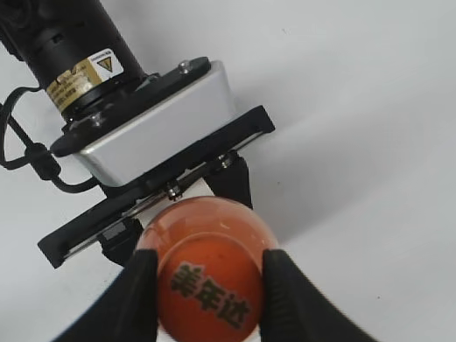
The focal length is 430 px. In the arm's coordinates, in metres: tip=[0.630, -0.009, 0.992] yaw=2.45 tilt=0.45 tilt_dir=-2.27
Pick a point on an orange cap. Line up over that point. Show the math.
Orange cap: at (209, 295)
Where the gripper would land: (211, 285)
Offset right in the picture ≈ 0.000 m
Offset up in the picture ≈ 0.000 m
Picture right, in the arm's axes = (cos(yaw), sin(yaw)) = (cos(2.45), sin(2.45)) = (-0.770, 0.638)
Picture up, in the arm's axes = (-sin(yaw), cos(yaw)) = (-0.638, -0.770)
Move = offset right · picture right + offset up · picture up = 0.000 · (-0.770, 0.638) + 0.000 · (-0.638, -0.770) = (0.000, 0.000) m
New position = tip + move = (0.630, -0.009) + (0.000, 0.000) = (0.630, -0.009) m
Distance to move = √(0.000² + 0.000²) = 0.000 m
Lined up already (within 0.02 m)? 0.000 < 0.02, so yes
